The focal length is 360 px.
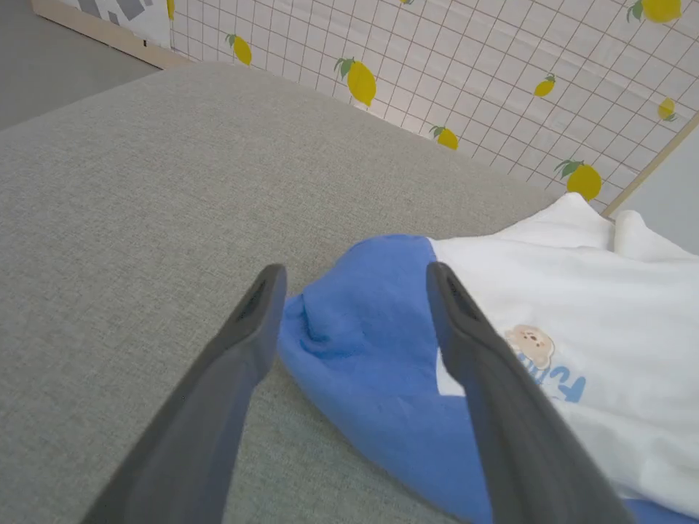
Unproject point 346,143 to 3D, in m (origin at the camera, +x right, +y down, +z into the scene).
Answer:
(-0.003, -0.120, 0.357)

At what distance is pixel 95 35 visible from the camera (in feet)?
3.52

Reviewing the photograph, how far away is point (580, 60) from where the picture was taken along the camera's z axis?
28.09 inches

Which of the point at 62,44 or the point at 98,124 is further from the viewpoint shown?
the point at 62,44

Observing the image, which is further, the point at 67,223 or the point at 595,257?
the point at 595,257

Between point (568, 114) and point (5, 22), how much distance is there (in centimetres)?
171.1

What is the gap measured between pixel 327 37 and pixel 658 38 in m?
0.68

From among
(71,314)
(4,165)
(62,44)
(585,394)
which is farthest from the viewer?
(62,44)

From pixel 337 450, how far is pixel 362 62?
0.90m

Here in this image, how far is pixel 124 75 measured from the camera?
103.4 cm

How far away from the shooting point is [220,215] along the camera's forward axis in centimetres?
24.6

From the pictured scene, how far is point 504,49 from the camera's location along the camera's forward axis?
2.447 ft

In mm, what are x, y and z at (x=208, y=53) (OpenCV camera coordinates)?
(-400, -593, 977)

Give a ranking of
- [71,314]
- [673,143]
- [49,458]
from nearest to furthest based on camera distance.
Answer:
1. [49,458]
2. [71,314]
3. [673,143]

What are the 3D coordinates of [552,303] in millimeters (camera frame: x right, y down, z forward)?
(138, 28, 246)

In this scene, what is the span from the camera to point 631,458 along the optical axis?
16.9 centimetres

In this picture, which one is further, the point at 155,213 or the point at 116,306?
the point at 155,213

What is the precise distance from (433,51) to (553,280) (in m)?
0.73

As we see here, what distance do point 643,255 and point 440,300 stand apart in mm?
328

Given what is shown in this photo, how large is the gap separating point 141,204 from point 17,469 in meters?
0.16

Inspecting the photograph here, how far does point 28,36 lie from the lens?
41.27 inches

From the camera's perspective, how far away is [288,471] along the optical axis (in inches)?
6.34

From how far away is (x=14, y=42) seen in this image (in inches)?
39.77
